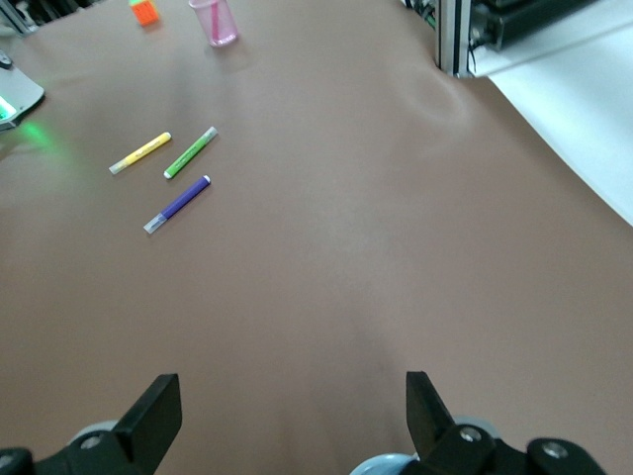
Query: Need depth of pixel (x=544, y=382) from the camera.
1) 35.5cm
2) 73.7cm
3) 51.1cm
Result: 1) 35.5cm
Query: camera to pixel (x=589, y=75) distance pls
1) 58.0cm
2) 12.4cm
3) 26.9cm
Result: 1) 58.0cm
Query: How far is pixel (x=318, y=403) from me, looking through this camera?
1) 39.3cm
2) 322.2cm
3) 79.3cm
4) 159.8cm
Result: 1) 39.3cm
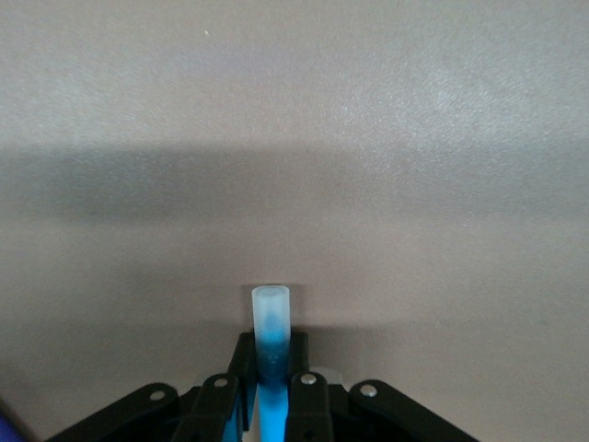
Query: Need depth of pixel (x=84, y=30) from the camera.
1) 24.9cm
2) 13.6cm
3) 45.8cm
Result: 2) 13.6cm
Query: camera to pixel (x=222, y=191) distance pls
1) 7.7cm
2) 14.7cm
Result: 2) 14.7cm
Query: How far is pixel (x=113, y=266) from me, looking through this camera?
1) 33.9cm
2) 15.6cm
Result: 2) 15.6cm
